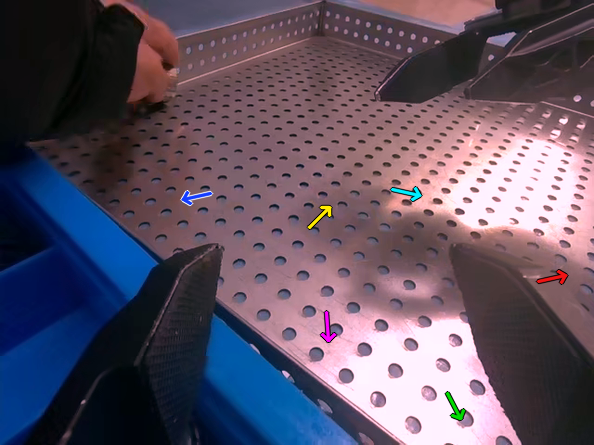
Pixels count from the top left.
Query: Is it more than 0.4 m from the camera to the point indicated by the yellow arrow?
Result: No.
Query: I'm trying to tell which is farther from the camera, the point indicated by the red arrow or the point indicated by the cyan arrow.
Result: The point indicated by the cyan arrow.
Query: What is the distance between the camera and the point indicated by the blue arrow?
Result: Roughly 0.230 m.
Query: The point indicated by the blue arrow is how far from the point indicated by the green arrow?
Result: Roughly 0.186 m.
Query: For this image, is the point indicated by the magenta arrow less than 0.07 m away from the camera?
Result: No.
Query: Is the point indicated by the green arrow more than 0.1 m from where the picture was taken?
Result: Yes.
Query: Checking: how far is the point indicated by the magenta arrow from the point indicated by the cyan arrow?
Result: Roughly 0.130 m.
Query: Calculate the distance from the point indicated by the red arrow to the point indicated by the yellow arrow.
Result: Roughly 0.137 m.
